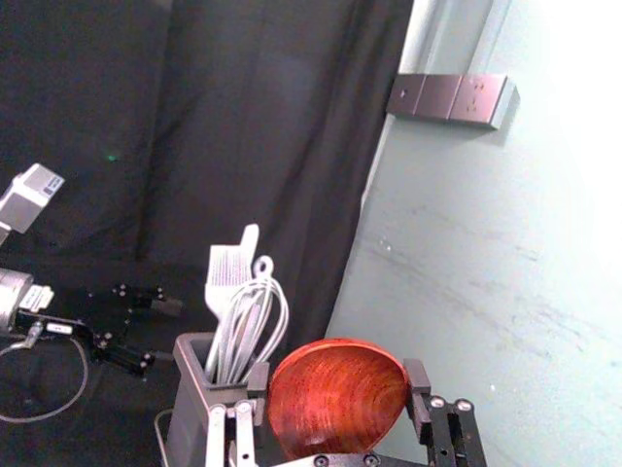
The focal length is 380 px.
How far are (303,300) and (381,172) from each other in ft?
1.249

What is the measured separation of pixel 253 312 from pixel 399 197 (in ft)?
2.159

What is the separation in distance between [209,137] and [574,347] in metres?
0.765

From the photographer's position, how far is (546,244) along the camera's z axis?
632 mm

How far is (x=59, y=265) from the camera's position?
2.408ft

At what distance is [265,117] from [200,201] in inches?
9.33

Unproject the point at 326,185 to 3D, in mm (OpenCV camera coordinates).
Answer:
(38, -119, 934)

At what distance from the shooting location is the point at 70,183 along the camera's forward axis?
71.8 cm

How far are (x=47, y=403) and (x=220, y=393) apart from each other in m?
0.277

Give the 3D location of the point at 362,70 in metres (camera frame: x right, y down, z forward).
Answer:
(0.121, -0.375, 0.874)

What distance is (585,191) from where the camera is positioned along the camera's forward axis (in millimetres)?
595

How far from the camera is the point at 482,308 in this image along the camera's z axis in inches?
27.81

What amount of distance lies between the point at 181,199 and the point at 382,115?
50.5 cm

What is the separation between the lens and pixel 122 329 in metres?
0.389

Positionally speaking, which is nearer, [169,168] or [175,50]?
[175,50]

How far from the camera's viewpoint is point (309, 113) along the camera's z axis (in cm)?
87.7

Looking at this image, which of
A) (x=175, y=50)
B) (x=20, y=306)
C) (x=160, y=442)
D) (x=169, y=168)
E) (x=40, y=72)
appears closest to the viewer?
(x=160, y=442)

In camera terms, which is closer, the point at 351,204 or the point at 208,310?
the point at 208,310

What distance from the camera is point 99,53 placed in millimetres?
661

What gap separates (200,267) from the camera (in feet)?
2.990

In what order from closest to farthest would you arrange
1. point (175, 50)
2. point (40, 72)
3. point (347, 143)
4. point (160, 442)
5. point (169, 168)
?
1. point (160, 442)
2. point (40, 72)
3. point (175, 50)
4. point (169, 168)
5. point (347, 143)

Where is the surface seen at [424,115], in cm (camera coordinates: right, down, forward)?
(23.9, -25.0, 80.1)

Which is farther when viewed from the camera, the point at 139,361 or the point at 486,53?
the point at 486,53
